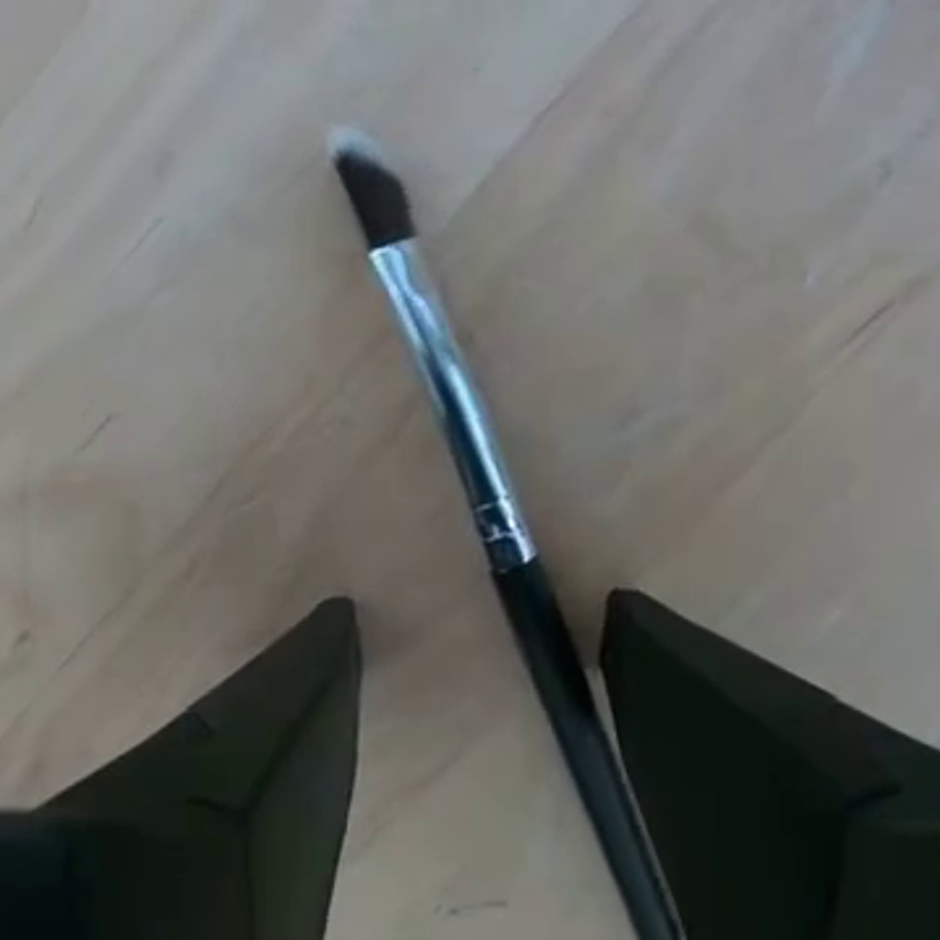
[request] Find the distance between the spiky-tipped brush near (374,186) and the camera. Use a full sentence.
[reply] The spiky-tipped brush near (374,186) sits 0.081 m from the camera.
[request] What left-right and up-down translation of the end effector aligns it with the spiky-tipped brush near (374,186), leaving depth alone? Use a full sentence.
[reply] Along its own axes, the gripper should go toward the spiky-tipped brush near (374,186) by 0.012 m left and 0.054 m up.
